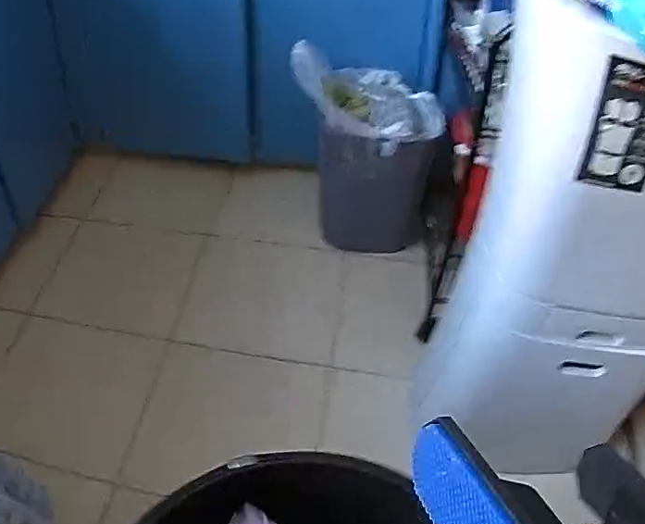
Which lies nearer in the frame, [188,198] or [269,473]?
[269,473]

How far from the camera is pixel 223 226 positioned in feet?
4.097

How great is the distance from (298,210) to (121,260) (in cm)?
41.5

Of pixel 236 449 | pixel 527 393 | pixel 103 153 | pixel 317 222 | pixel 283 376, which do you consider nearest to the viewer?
pixel 527 393

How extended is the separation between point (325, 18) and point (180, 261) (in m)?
0.591

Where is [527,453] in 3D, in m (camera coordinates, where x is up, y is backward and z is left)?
(-0.298, -0.852, -0.347)

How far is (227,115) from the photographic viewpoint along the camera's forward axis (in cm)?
128.3

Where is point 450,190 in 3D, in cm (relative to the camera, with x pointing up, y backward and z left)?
(14.7, -116.8, -27.0)

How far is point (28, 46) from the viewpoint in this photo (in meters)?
1.035

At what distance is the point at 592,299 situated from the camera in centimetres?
62.2

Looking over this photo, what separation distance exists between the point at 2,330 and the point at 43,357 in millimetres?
118

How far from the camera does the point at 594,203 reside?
0.531 m

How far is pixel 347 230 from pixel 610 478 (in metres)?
1.067

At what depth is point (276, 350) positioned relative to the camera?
3.344ft

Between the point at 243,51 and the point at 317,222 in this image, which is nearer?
the point at 243,51

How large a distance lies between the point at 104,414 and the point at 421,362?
54.4 cm

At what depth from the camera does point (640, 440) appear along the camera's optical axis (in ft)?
2.993

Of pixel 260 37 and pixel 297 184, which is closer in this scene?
pixel 260 37

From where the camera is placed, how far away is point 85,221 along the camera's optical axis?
1.218 metres

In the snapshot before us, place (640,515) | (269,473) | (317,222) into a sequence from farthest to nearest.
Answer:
(317,222)
(269,473)
(640,515)

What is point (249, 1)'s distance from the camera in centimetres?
109.3

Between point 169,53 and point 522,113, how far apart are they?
872 millimetres

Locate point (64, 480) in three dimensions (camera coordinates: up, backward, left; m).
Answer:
(-0.346, -0.781, 0.390)
